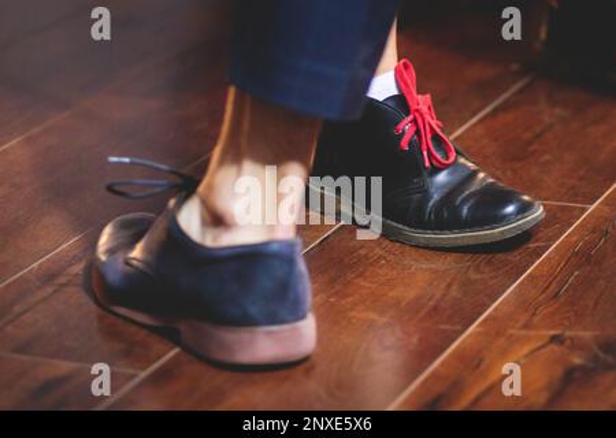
farther from viewpoint the navy shoe @ (206,285) vs the red shoelace bow:
red shoelace bow
real distance the navy shoe @ (206,285) to the black shoe sole @ (434,237) (metres):
0.35
camera-to-black shoe sole @ (434,237) distance (metres):
1.91
straight-line distance the black leather shoe @ (419,175) to the light pink shoe sole @ (230,337) (metres):
0.38
farther from camera (the light pink shoe sole @ (230,337) vs the black leather shoe @ (419,175)):
black leather shoe
deeper object, the spot at pixel (85,214) vs the spot at pixel (41,115):
spot at pixel (41,115)
camera range to the spot at pixel (318,258) (metres):
1.90
Euclidean the spot at pixel (41,115)–the red shoelace bow @ (420,119) (metres):
0.64
